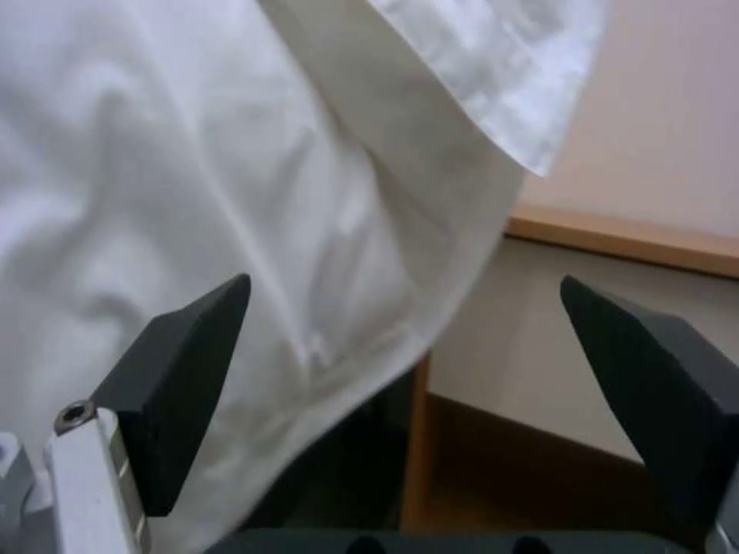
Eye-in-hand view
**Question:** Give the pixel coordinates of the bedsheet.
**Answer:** <231, 193>

